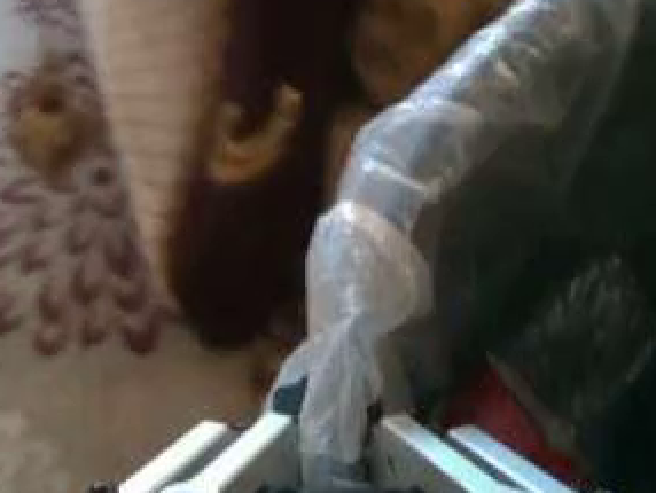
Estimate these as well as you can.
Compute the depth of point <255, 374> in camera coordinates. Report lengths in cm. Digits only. 95.9
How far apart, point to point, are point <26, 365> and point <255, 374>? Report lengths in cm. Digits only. 29.1
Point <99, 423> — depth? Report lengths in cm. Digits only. 89.8
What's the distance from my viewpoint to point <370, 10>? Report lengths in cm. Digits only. 78.0
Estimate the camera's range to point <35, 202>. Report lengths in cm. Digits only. 108.5
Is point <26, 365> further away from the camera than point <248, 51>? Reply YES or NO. YES
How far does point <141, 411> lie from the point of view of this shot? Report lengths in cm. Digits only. 90.8
